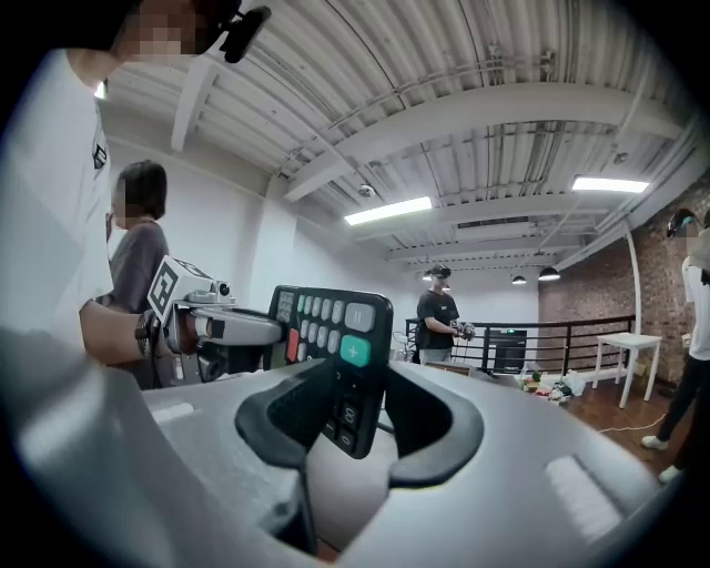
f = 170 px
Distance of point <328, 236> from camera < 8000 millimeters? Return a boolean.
True
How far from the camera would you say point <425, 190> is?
240.8 centimeters or so.
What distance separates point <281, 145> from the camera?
The depth is 168.4 centimeters.
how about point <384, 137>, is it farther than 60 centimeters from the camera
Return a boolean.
True
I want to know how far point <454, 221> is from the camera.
267.5 centimeters or so.
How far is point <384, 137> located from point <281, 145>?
The distance is about 134.1 centimeters.
